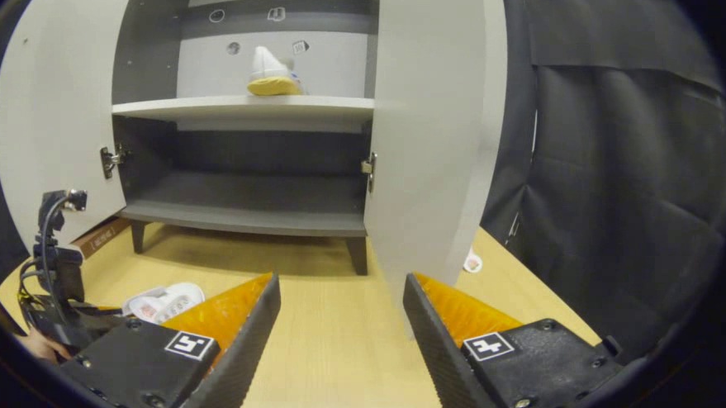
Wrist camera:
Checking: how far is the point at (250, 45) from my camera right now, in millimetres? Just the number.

487

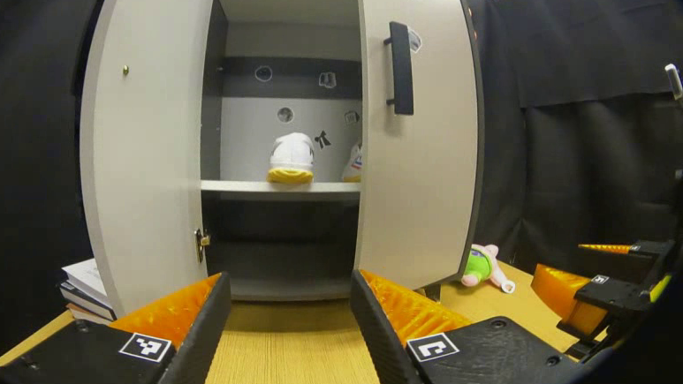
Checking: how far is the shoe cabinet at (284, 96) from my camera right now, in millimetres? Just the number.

630

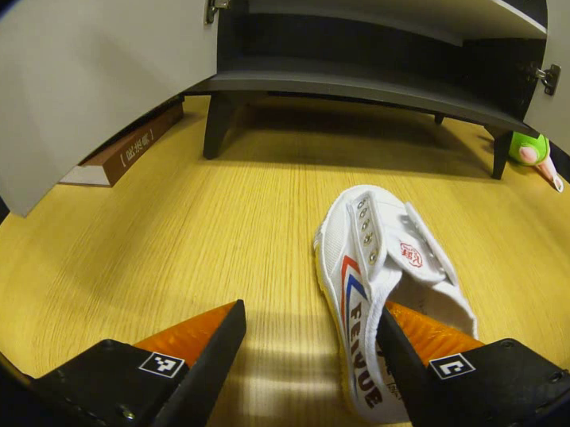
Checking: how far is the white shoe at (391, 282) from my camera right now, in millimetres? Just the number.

130

